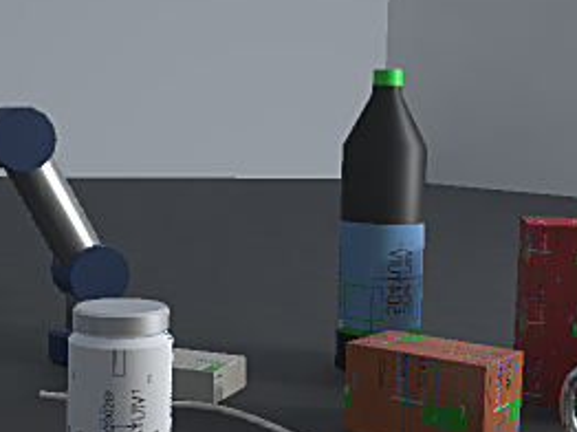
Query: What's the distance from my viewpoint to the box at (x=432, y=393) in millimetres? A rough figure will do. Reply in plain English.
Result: Estimated at 753 mm.
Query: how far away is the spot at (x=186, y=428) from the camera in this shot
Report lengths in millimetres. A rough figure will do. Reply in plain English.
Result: The camera is 796 mm from the spot at (x=186, y=428).
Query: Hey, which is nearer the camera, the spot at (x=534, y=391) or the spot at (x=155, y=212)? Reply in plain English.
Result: The spot at (x=534, y=391), by the look of it.
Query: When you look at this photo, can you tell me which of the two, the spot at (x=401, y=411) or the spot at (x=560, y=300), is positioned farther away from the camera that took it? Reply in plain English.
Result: Looks like the spot at (x=560, y=300).
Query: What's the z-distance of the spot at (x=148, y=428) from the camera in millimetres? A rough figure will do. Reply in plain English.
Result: 571 mm.
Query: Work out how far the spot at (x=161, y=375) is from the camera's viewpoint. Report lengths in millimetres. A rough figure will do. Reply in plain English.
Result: Maybe 577 mm.
